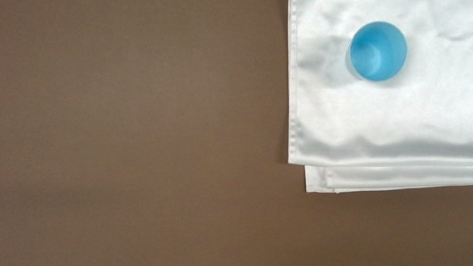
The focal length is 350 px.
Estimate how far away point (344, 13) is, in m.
0.514
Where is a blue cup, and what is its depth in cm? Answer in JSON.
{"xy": [379, 43], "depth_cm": 50.6}
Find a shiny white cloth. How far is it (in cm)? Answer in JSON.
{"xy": [470, 112], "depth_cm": 53.6}
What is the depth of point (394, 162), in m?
0.541
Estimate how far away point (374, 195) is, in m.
0.558
